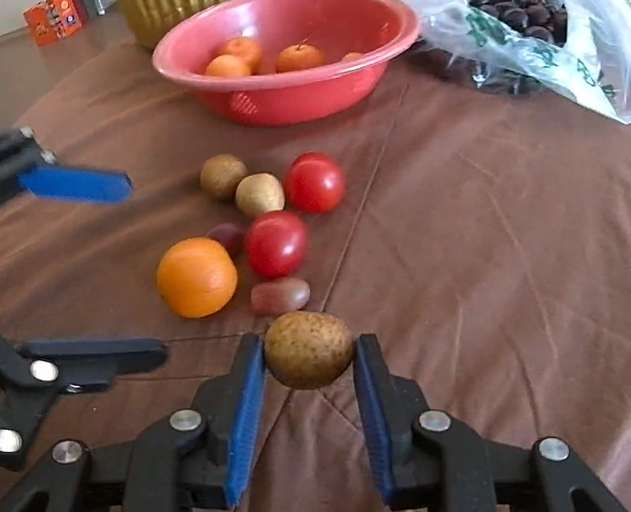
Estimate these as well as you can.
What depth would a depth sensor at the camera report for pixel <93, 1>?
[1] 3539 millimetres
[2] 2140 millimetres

2

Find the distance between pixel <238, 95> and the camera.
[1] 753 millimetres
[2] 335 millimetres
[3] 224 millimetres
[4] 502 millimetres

3

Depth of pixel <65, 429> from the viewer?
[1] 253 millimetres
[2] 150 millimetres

2

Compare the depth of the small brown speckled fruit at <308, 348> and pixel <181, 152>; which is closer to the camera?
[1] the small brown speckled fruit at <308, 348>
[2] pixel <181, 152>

1

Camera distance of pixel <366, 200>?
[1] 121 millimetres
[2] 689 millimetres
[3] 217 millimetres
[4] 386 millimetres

3

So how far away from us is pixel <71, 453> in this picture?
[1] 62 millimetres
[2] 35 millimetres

1

